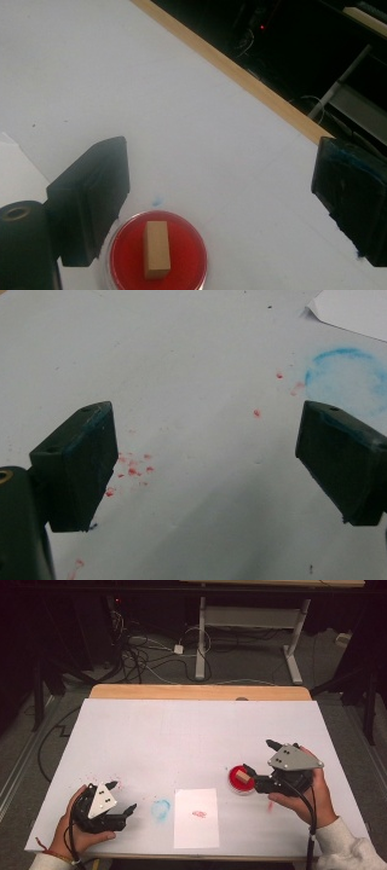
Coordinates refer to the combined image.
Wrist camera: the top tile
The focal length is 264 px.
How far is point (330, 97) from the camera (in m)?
1.558
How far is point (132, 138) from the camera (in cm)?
29.2
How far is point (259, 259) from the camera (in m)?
0.243
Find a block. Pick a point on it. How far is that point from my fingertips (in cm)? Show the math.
Where the fingertips would meet: pixel (221, 160), depth ~ 11.2 cm
Block: pixel (156, 248), depth ~ 18.0 cm
Forward = object depth - fingertip depth = 18.0 - 11.2 = 6.8 cm
Right of the fingertips ~ -3.9 cm
Down from the fingertips ~ 6.5 cm
Distance = sqrt(forward**2 + right**2 + down**2) = sqrt(6.8**2 + (-3.9)**2 + 6.5**2) = 10.2 cm
